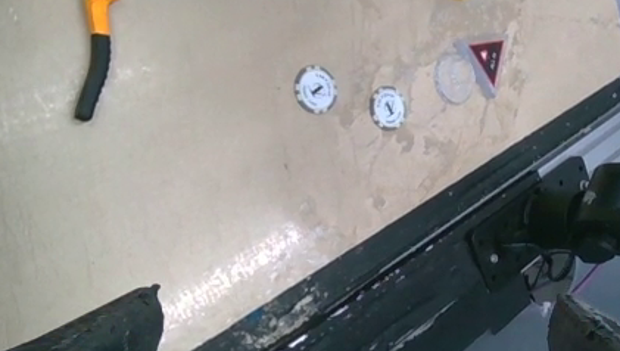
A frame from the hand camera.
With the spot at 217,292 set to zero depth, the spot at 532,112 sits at 186 millimeters.
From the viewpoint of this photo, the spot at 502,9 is 661 millimeters away.
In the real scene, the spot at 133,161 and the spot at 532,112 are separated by 433 millimeters, point to point.
